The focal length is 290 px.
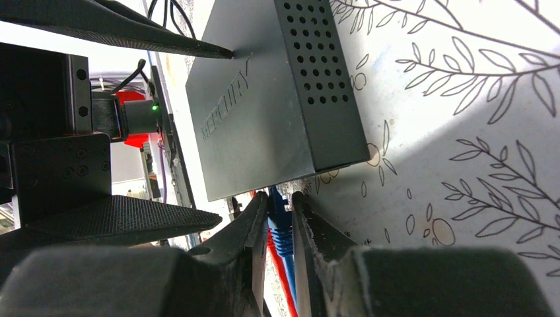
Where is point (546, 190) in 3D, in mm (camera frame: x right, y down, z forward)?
(57, 6, 61)

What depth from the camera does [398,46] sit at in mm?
86

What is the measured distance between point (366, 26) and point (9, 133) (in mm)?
167

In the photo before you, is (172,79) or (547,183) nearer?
(547,183)

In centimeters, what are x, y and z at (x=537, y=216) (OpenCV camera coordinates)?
(5.6, 1.2, 6.3)

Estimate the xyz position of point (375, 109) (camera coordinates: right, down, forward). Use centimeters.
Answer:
(3.2, -1.8, 9.8)

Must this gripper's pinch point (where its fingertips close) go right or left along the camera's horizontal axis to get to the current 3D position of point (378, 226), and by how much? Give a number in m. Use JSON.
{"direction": "right", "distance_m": 0.036}

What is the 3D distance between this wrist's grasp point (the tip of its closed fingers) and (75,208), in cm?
11.4

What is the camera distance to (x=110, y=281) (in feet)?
0.10

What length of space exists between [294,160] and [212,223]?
7.2 centimetres

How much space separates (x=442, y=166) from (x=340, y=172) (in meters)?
0.04

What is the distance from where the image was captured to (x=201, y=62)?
183 mm

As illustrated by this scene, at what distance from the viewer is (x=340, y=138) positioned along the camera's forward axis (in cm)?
9.8

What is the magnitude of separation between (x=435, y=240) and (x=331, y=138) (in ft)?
0.15

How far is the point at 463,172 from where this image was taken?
7.5cm

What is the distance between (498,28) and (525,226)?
45 millimetres

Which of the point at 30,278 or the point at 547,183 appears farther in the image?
the point at 547,183

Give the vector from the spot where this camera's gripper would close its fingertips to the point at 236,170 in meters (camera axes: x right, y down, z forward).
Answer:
(-0.025, -0.014, 0.008)

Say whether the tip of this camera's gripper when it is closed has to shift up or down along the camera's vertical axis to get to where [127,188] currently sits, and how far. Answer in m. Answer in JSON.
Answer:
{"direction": "down", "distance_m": 0.191}

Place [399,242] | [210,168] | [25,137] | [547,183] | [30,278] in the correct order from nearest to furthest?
1. [30,278]
2. [547,183]
3. [399,242]
4. [25,137]
5. [210,168]

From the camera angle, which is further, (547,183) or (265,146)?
(265,146)

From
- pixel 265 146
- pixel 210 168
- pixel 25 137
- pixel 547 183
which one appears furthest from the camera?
pixel 210 168

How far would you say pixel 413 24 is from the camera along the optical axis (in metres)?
0.08

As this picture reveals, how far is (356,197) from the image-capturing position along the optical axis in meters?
0.11

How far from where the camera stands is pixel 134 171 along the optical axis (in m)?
2.20

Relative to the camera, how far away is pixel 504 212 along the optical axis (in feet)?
0.22

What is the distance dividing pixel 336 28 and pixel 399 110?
0.04 m
